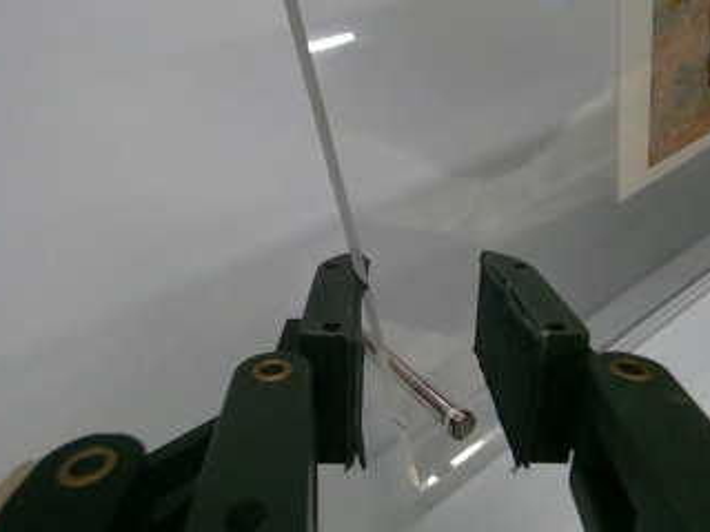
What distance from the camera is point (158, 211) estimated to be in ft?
0.61

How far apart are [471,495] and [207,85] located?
0.21 m

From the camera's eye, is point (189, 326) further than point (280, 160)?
No

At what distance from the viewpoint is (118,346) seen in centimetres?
15.6

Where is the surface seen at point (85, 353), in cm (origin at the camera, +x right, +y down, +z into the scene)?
(-8.5, 2.8, 15.4)

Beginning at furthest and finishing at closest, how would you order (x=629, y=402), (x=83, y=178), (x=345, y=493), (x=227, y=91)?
1. (x=227, y=91)
2. (x=83, y=178)
3. (x=345, y=493)
4. (x=629, y=402)

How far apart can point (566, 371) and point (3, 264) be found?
0.18m

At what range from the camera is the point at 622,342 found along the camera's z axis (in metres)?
0.19

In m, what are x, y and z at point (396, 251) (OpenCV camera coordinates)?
(0.017, -0.006, 0.191)

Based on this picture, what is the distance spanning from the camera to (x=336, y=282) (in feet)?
0.31

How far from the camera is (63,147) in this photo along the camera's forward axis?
0.20 metres

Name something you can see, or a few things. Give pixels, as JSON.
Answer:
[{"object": "small metal standoff pin", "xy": [422, 391]}]

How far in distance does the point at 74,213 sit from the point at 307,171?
0.09 metres

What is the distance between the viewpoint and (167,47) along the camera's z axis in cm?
24.5

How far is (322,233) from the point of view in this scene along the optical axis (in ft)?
0.62

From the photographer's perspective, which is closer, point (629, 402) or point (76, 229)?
point (629, 402)

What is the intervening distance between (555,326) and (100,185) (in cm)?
18.0

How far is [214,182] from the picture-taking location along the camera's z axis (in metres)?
0.20
